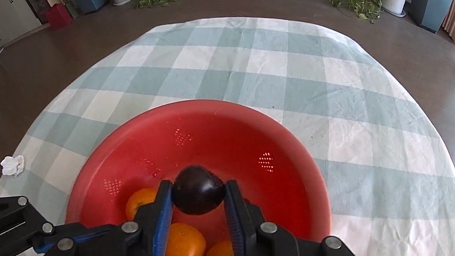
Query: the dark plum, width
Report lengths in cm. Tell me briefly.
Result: Probably around 2.7 centimetres.
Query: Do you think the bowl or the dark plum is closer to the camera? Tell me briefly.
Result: It looks like the dark plum is nearer.
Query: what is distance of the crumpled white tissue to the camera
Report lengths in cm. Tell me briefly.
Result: The camera is 25.1 centimetres from the crumpled white tissue.
